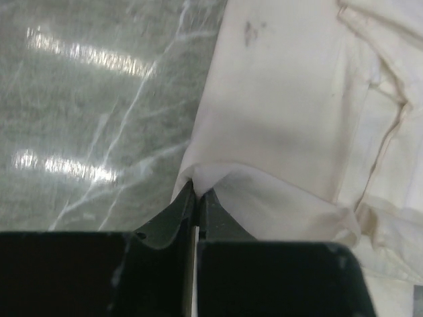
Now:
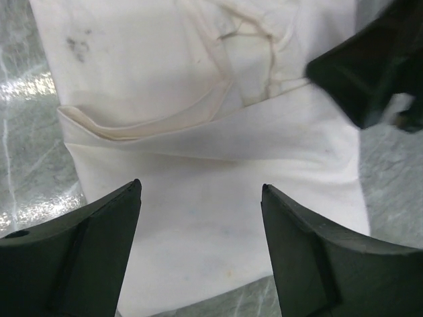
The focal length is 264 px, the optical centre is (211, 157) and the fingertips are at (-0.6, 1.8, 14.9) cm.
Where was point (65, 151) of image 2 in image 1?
[184, 114]
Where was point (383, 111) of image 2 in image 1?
out of view
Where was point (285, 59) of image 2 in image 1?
[411, 129]
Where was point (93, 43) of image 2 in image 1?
[262, 35]
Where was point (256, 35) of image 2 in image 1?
[389, 97]
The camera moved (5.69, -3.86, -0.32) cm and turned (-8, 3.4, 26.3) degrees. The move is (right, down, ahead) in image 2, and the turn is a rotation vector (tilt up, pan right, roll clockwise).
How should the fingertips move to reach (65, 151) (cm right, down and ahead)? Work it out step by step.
In image 1: (184, 114)
Lens distortion: small
Without the rotation = (184, 114) rotated by (8, -3.4, -26.3) degrees = (142, 97)
Shift in x = 142 - 65 = 77 px
Pixels from centre = 142 - 211 = -69 px
Depth = (focal length · move right - pixels from centre · move ahead) / shift = (264 · 5.69 - (-69) · (-0.32)) / 77 = (1502.16 - 22.08) / 77 = 1480.08 / 77 = 19.2 cm
Right of the camera = (x - centre x) · depth / focal length = (65 - 211) · 19.2 / 264 = -10.6 cm
Down from the camera = (y - centre y) · depth / focal length = (151 - 157) · 19.2 / 264 = -0.4 cm
Offset = (right, down, depth) - fingertips = (-10.6, -0.4, 19.2) - (-0.6, 1.8, 14.9) = (-10.0, -2.2, 4.3) cm
Between the fingers? no
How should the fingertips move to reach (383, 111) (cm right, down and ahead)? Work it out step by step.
In image 1: out of view, so can't triangulate
Depth ≈ 16.0 cm
Right of the camera ≈ 10.6 cm
Down from the camera ≈ -2.9 cm
Offset = (right, down, depth) - fingertips = (10.6, -2.9, 16.0) - (-0.6, 1.8, 14.9) = (11.2, -4.7, 1.1) cm
Between the fingers? no
